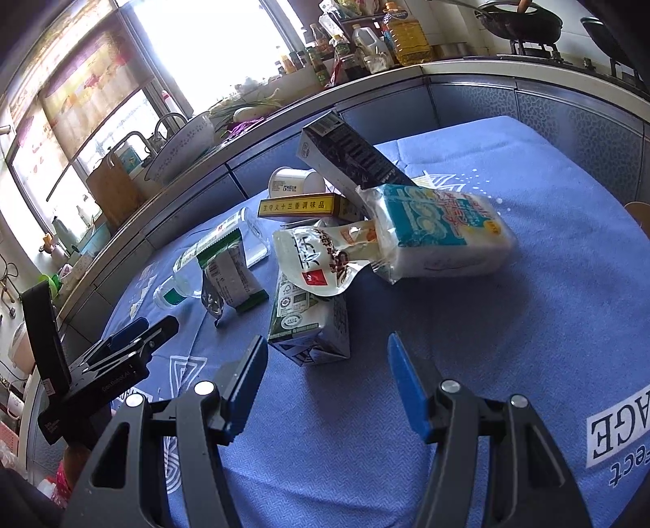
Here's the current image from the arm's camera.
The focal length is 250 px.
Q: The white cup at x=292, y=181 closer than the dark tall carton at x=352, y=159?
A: No.
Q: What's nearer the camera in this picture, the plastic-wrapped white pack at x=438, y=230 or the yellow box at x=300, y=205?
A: The plastic-wrapped white pack.
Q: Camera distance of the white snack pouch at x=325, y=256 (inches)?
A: 7.2 inches.
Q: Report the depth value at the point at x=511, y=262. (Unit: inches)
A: 6.3 inches.
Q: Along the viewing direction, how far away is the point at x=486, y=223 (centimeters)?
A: 14.4 centimeters.
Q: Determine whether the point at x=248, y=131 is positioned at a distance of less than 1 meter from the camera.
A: Yes.
